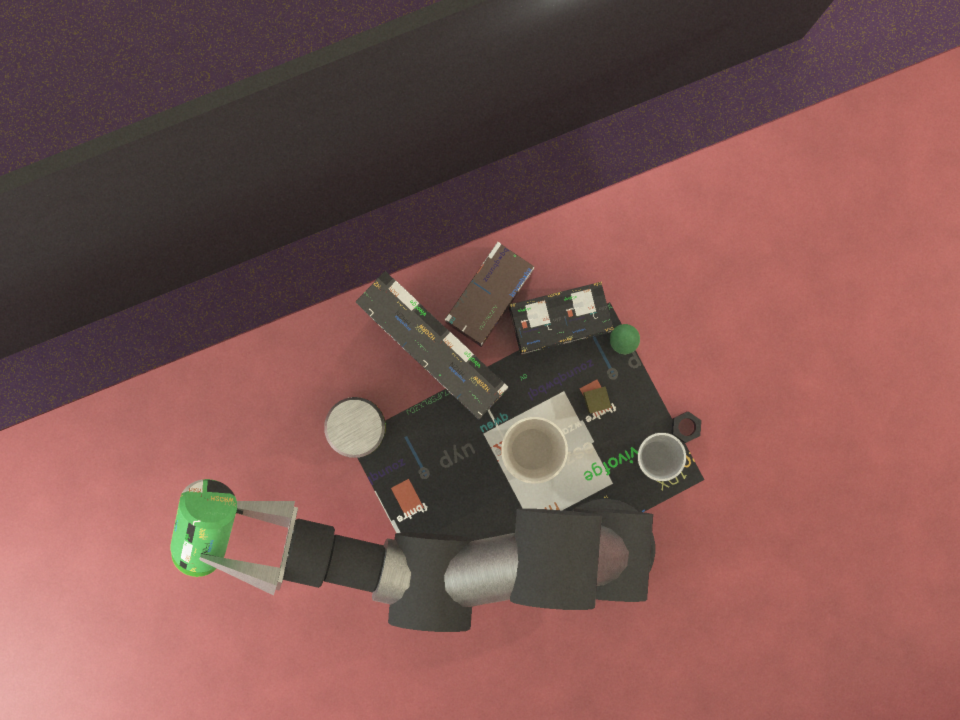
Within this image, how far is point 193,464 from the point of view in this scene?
221.8cm

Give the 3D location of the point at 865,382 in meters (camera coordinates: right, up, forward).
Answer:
(0.548, -0.032, 2.222)

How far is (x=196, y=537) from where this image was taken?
191.7 cm

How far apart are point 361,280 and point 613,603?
1.063 meters

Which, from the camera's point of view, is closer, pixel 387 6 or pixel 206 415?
pixel 206 415

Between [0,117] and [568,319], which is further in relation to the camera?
[0,117]

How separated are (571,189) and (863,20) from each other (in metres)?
0.665

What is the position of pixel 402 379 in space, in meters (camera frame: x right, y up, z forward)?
(-0.110, -0.028, 2.223)

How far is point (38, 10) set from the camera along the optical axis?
3.072 meters

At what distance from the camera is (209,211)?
2451 mm

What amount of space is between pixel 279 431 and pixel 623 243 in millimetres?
558

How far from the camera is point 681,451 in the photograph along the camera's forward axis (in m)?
2.148

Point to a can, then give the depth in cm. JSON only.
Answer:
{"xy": [355, 427], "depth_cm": 218.5}

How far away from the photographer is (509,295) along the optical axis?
2.158m

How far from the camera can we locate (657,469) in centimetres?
221.2

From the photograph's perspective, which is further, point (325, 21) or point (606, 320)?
point (325, 21)

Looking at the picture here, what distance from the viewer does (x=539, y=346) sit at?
215.1cm

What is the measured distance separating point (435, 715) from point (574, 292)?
0.627 meters
